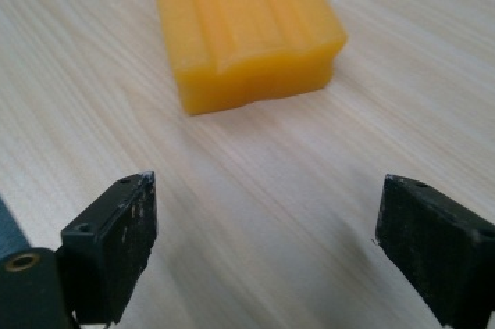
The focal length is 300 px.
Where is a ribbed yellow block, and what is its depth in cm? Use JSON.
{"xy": [255, 47], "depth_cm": 11.7}
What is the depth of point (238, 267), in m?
0.112
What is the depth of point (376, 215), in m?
0.120
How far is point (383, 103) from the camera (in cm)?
14.4
